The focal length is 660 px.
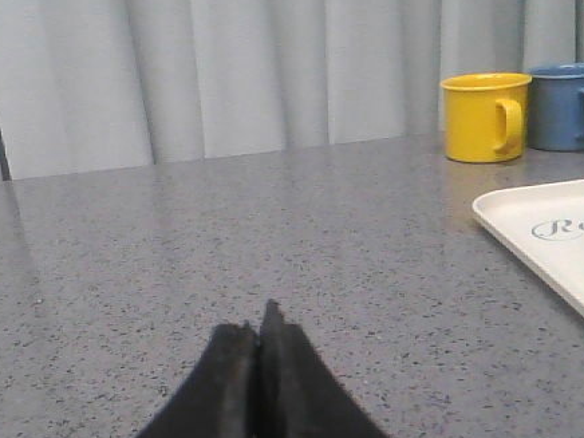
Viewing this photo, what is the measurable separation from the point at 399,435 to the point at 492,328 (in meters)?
0.093

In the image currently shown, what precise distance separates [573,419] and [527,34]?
1.793 ft

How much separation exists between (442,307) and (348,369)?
7.4 cm

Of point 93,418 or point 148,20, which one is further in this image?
point 148,20

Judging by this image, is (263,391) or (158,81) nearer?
(263,391)

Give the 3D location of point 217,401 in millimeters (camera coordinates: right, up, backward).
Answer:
(-10, -25, -88)

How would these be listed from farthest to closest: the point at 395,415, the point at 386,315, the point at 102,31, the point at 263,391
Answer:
1. the point at 102,31
2. the point at 386,315
3. the point at 395,415
4. the point at 263,391

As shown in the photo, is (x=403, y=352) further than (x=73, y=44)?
No

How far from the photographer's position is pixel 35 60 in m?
0.643

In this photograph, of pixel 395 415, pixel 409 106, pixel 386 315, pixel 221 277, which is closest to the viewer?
pixel 395 415

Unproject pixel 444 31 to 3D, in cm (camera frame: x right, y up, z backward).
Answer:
(15.7, 19.4, -69.2)

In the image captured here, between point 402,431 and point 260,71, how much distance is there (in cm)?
48.7

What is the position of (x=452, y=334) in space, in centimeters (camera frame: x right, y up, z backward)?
(7.6, -5.5, -31.9)

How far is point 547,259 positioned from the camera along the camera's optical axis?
0.384 m

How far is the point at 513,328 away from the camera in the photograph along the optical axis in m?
0.320

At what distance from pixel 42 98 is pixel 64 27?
0.246 ft

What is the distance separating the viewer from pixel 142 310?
0.371 m

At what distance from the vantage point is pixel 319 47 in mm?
686

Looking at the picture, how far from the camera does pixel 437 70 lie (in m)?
0.712

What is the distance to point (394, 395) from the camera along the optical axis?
0.908 feet

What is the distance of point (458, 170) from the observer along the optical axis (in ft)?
1.889

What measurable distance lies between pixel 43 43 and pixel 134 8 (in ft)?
0.314

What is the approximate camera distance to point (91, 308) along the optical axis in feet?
1.243
